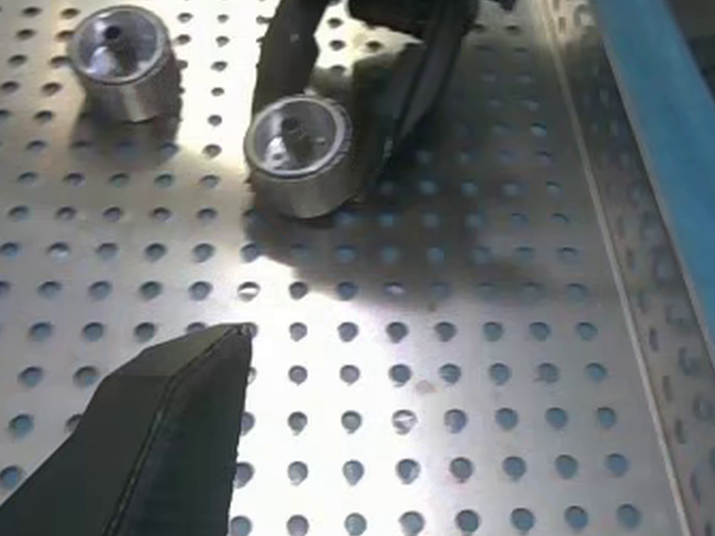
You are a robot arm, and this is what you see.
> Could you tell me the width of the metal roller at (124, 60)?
Around 34 mm.
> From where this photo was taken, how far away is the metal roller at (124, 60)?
Around 286 mm.
